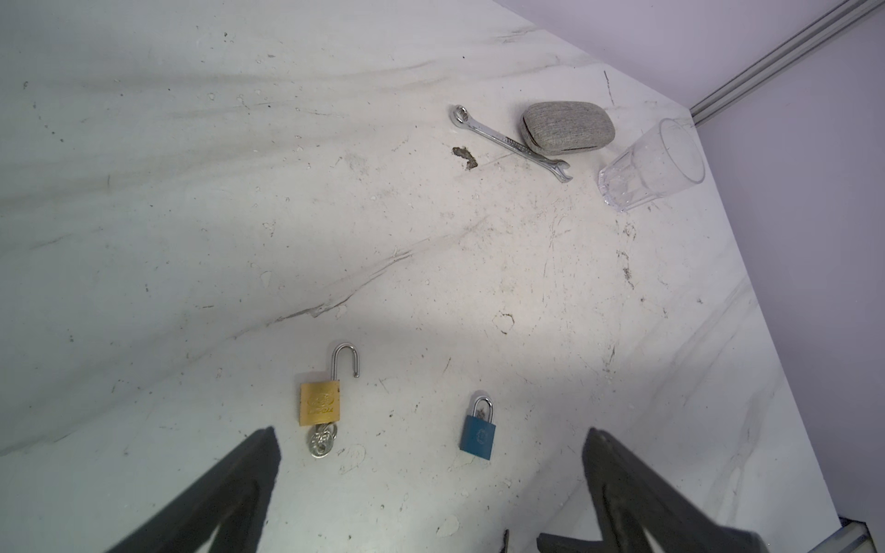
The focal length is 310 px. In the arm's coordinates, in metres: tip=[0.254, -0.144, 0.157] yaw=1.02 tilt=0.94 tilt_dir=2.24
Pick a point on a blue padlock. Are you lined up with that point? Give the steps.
Blue padlock: pixel (478, 433)
Going straight down, the gripper lands at: (343, 429)
Error right in the picture ≈ 0.101 m
Error up in the picture ≈ -0.004 m
Picture right, in the arm's axes = (cos(yaw), sin(yaw)) = (cos(1.02), sin(1.02)) = (0.523, 0.852)
Picture up, in the arm's axes = (-sin(yaw), cos(yaw)) = (-0.852, 0.523)
Move = error right · picture right + error up · picture up = 0.101 · (0.523, 0.852) + (-0.004) · (-0.852, 0.523) = (0.056, 0.084) m
New position = tip + move = (0.254, -0.144) + (0.056, 0.084) = (0.310, -0.060) m
Distance to move = √(0.056² + 0.084²) = 0.101 m
Lined up (within 0.02 m)? 0.101 ≥ 0.02, so no
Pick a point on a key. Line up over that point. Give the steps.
Key: pixel (323, 439)
Going straight down, the gripper lands at: (343, 429)
Error right in the picture ≈ -0.012 m
Error up in the picture ≈ -0.005 m
Picture right, in the arm's axes = (cos(yaw), sin(yaw)) = (cos(1.02), sin(1.02)) = (0.523, 0.852)
Picture up, in the arm's axes = (-sin(yaw), cos(yaw)) = (-0.852, 0.523)
Move = error right · picture right + error up · picture up = -0.012 · (0.523, 0.852) + (-0.005) · (-0.852, 0.523) = (-0.002, -0.013) m
New position = tip + move = (0.254, -0.144) + (-0.002, -0.013) = (0.252, -0.157) m
Distance to move = √((-0.002)² + (-0.013)²) = 0.013 m
Lined up to begin with (within 0.02 m)? 0.013 < 0.02, so yes
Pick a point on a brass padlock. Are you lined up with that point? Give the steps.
Brass padlock: pixel (319, 402)
Going straight down, the gripper lands at: (343, 429)
Error right in the picture ≈ -0.018 m
Error up in the picture ≈ 0.016 m
Picture right, in the arm's axes = (cos(yaw), sin(yaw)) = (cos(1.02), sin(1.02)) = (0.523, 0.852)
Picture up, in the arm's axes = (-sin(yaw), cos(yaw)) = (-0.852, 0.523)
Move = error right · picture right + error up · picture up = -0.018 · (0.523, 0.852) + 0.016 · (-0.852, 0.523) = (-0.023, -0.007) m
New position = tip + move = (0.254, -0.144) + (-0.023, -0.007) = (0.231, -0.151) m
Distance to move = √((-0.023)² + (-0.007)²) = 0.024 m
Lined up (within 0.02 m)? 0.024 ≥ 0.02, so no
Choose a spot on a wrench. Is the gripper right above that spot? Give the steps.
Wrench: pixel (510, 143)
Going straight down, the gripper lands at: (343, 429)
Error right in the picture ≈ 0.160 m
Error up in the picture ≈ 0.285 m
Picture right, in the arm's axes = (cos(yaw), sin(yaw)) = (cos(1.02), sin(1.02)) = (0.523, 0.852)
Picture up, in the arm's axes = (-sin(yaw), cos(yaw)) = (-0.852, 0.523)
Move = error right · picture right + error up · picture up = 0.160 · (0.523, 0.852) + 0.285 · (-0.852, 0.523) = (-0.159, 0.285) m
New position = tip + move = (0.254, -0.144) + (-0.159, 0.285) = (0.095, 0.141) m
Distance to move = √((-0.159)² + 0.285²) = 0.326 m
Lined up (within 0.02 m)? 0.326 ≥ 0.02, so no
